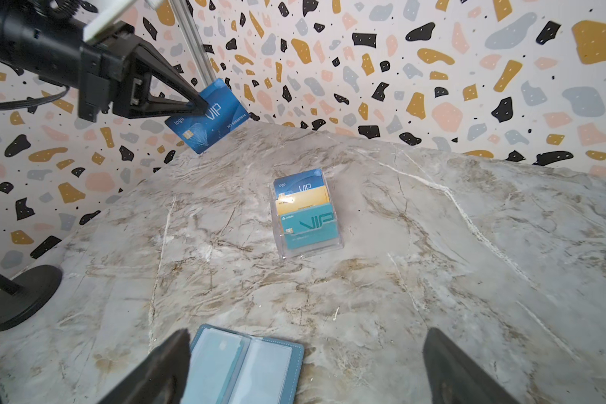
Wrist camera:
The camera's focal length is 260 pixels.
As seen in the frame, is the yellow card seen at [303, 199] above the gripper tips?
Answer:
yes
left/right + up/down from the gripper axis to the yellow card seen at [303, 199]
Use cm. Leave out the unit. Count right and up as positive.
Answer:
(-0.1, -11.2)
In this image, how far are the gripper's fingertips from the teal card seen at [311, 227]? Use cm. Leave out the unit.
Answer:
32.2
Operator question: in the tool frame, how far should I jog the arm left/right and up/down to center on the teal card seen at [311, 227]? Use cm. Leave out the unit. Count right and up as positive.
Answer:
(1.1, -14.3)
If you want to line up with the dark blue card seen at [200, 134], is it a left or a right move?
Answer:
left
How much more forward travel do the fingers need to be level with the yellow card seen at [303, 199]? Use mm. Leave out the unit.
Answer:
321
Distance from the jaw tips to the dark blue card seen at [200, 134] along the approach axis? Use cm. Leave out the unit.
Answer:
24.3
